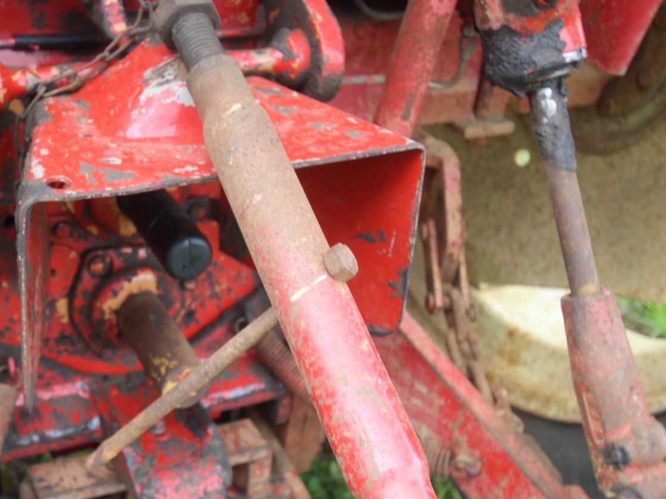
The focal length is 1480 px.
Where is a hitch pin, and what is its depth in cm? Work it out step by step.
Location: (213, 366)
Opposite edges: (87, 467), (352, 253)
Span in the image = √((352 − 87)² + (467 − 253)²) = 341 px
Actual span ≈ 23.4 cm
Depth = focal length × actual span ÷ span in the image = 1480 × 23.4 ÷ 341 = 101.6 cm
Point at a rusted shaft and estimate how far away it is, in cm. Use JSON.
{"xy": [309, 294], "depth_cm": 95.4}
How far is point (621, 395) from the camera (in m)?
1.164
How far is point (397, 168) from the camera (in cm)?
113.7
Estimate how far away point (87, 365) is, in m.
1.412
